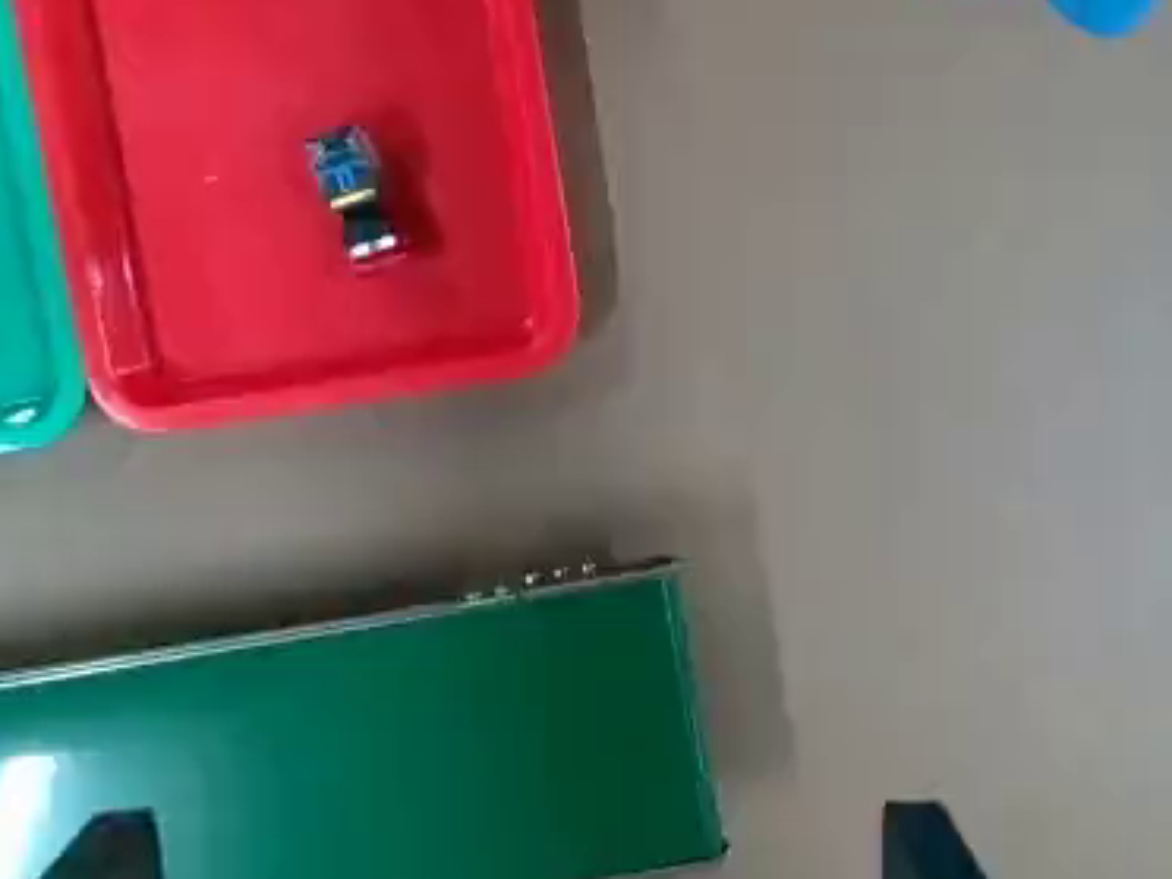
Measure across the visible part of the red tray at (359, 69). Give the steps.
True size: about 26.0 cm
Edges: (41, 120), (536, 41)
Size in pixels = sqrt((536 - 41)^2 + (120 - 41)^2) = 501 px
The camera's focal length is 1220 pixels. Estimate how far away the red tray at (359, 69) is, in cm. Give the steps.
Depth = focal length * true size / size in pixels = 1220 * 26.0 / 501 = 63.3 cm
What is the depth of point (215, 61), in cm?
65.3
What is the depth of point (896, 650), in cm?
68.5
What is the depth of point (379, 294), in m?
0.664
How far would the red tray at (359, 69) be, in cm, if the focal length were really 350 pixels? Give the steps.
Depth = focal length * true size / size in pixels = 350 * 26.0 / 501 = 18.2 cm
